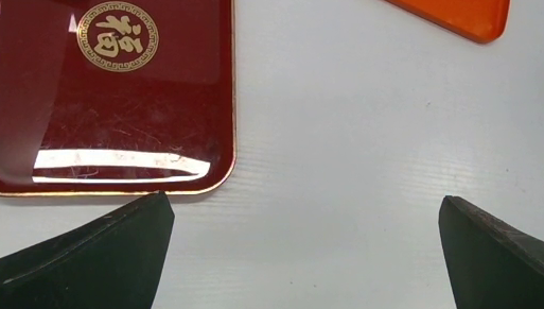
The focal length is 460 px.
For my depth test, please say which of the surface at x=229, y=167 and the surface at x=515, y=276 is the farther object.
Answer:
the surface at x=229, y=167
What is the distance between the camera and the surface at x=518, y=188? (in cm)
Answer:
40.5 cm
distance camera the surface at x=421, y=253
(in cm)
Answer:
37.1 cm
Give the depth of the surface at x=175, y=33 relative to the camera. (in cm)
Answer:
35.9 cm
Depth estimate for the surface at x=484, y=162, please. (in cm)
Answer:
40.2 cm
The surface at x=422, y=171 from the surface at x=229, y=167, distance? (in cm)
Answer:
16.7 cm
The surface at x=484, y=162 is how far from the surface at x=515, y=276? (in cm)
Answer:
34.8 cm
